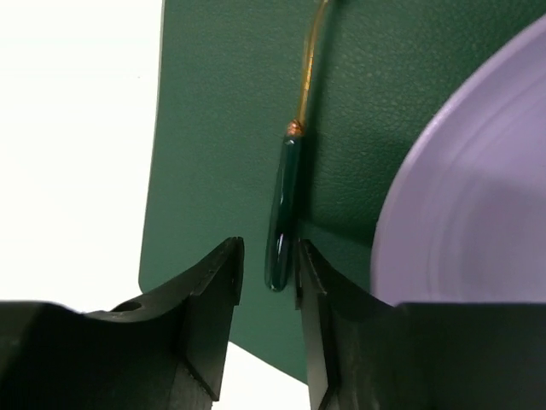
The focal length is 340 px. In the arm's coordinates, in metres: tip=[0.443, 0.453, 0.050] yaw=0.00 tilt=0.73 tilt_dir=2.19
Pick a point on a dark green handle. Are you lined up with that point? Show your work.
Dark green handle: pixel (281, 214)
Where the gripper would land if lowered vertically: (279, 237)
Offset right in the picture ≈ 0.001 m
Offset up in the picture ≈ 0.011 m
Picture right, in the arm's axes = (cos(yaw), sin(yaw)) = (cos(0.00), sin(0.00)) = (1.000, 0.000)
Picture up, in the arm's axes = (-sin(yaw), cos(yaw)) = (0.000, 1.000)
Move = offset right × picture right + offset up × picture up = 0.001 × (1.000, 0.000) + 0.011 × (0.000, 1.000) = (0.001, 0.011) m
Target = tip + move = (0.443, 0.453) + (0.001, 0.011) = (0.444, 0.464) m
Distance to move = √(0.001² + 0.011²) = 0.011 m
Lined up (within 0.02 m)? 0.011 < 0.02, so yes
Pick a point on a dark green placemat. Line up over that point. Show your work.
Dark green placemat: pixel (214, 128)
Where the gripper would land if lowered vertically: (279, 237)
Offset right in the picture ≈ -0.039 m
Offset up in the picture ≈ 0.048 m
Picture right, in the arm's axes = (cos(yaw), sin(yaw)) = (cos(0.00), sin(0.00)) = (1.000, 0.000)
Picture up, in the arm's axes = (-sin(yaw), cos(yaw)) = (0.000, 1.000)
Move = offset right × picture right + offset up × picture up = -0.039 × (1.000, 0.000) + 0.048 × (0.000, 1.000) = (-0.039, 0.048) m
Target = tip + move = (0.443, 0.453) + (-0.039, 0.048) = (0.404, 0.501) m
Distance to move = √((-0.039)² + 0.048²) = 0.062 m
Lined up before moving (within 0.02 m)? 0.062 ≥ 0.02, so no
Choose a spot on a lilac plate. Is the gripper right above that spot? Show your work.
Lilac plate: pixel (461, 189)
Where the gripper would land if lowered vertically: (279, 237)
Offset right in the picture ≈ 0.073 m
Offset up in the picture ≈ 0.031 m
Picture right, in the arm's axes = (cos(yaw), sin(yaw)) = (cos(0.00), sin(0.00)) = (1.000, 0.000)
Picture up, in the arm's axes = (-sin(yaw), cos(yaw)) = (0.000, 1.000)
Move = offset right × picture right + offset up × picture up = 0.073 × (1.000, 0.000) + 0.031 × (0.000, 1.000) = (0.073, 0.031) m
Target = tip + move = (0.443, 0.453) + (0.073, 0.031) = (0.516, 0.484) m
Distance to move = √(0.073² + 0.031²) = 0.079 m
Lined up (within 0.02 m)? 0.079 ≥ 0.02, so no
